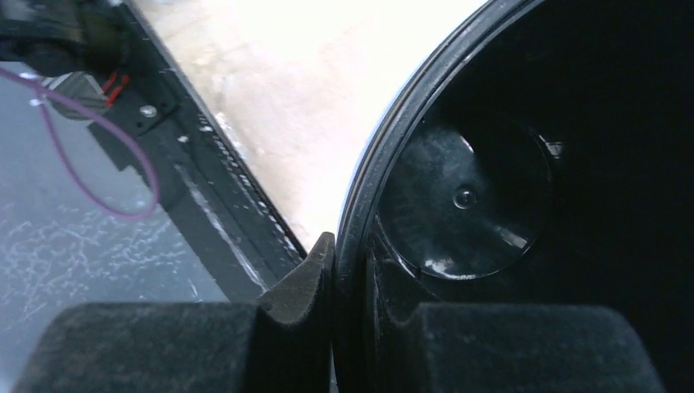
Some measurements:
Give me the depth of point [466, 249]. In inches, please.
Approximately 8.5 in
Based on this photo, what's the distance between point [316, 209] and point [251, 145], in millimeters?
Approximately 107 mm
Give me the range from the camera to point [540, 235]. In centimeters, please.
Approximately 21.6 cm
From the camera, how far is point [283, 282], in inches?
Approximately 3.6 in
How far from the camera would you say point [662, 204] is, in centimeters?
Approximately 17.3 cm
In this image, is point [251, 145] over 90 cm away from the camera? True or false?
False
